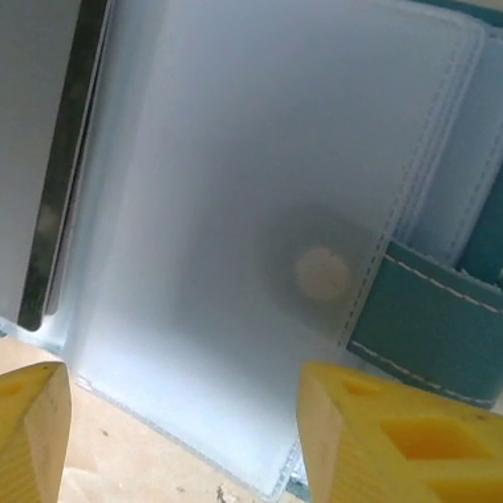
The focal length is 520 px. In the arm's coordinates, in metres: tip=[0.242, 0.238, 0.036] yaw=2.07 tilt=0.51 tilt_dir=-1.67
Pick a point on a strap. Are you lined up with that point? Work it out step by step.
Strap: pixel (446, 325)
Where the gripper would land: (217, 347)
Offset right in the picture ≈ 0.041 m
Offset up in the picture ≈ 0.013 m
Picture right, in the arm's axes = (cos(yaw), sin(yaw)) = (cos(2.07), sin(2.07)) = (-0.479, 0.878)
Picture up, in the arm's axes = (-sin(yaw), cos(yaw)) = (-0.878, -0.479)
Move = offset right · picture right + offset up · picture up = 0.041 · (-0.479, 0.878) + 0.013 · (-0.878, -0.479) = (-0.031, 0.030) m
Target = tip + move = (0.242, 0.238) + (-0.031, 0.030) = (0.211, 0.268) m
Distance to move = √((-0.031)² + 0.030²) = 0.043 m
Lined up (within 0.02 m)? 0.043 ≥ 0.02, so no
